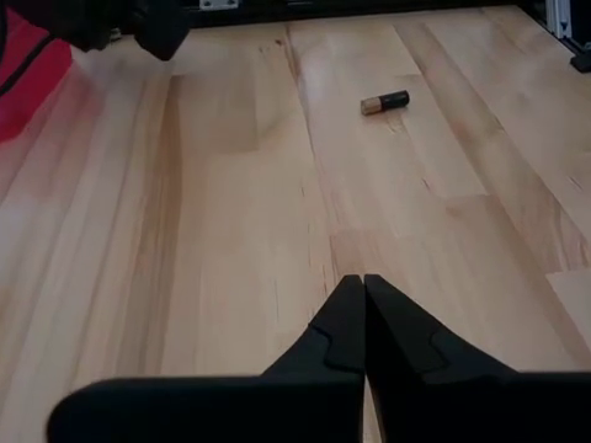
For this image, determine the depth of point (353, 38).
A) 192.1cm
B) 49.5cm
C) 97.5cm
B
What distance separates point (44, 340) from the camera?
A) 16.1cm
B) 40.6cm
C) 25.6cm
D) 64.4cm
C
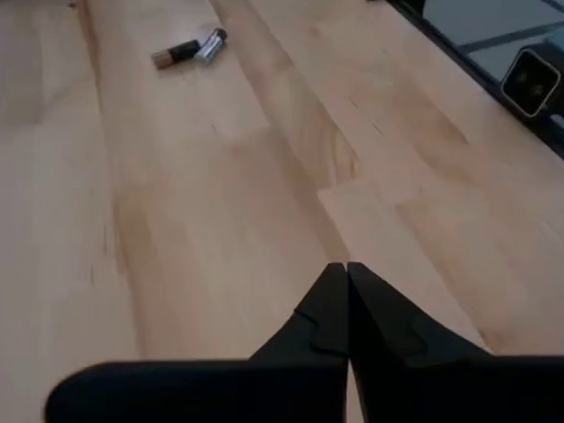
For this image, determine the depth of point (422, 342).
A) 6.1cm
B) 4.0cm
A
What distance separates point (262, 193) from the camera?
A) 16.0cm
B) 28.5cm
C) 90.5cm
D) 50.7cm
B
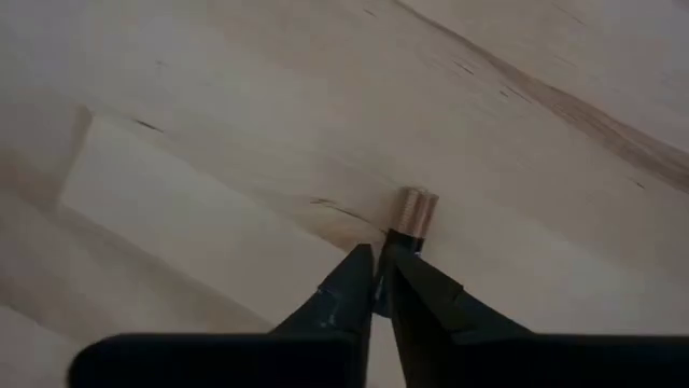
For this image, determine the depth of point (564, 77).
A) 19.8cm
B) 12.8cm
B
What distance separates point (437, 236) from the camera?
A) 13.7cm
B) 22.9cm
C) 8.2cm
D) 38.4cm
A
